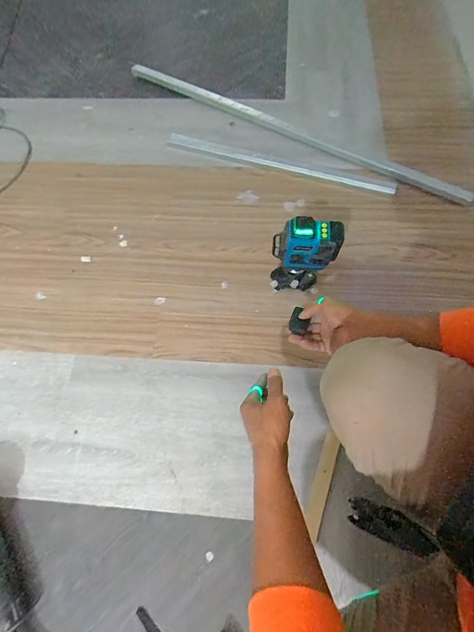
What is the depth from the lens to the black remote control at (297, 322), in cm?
61.4
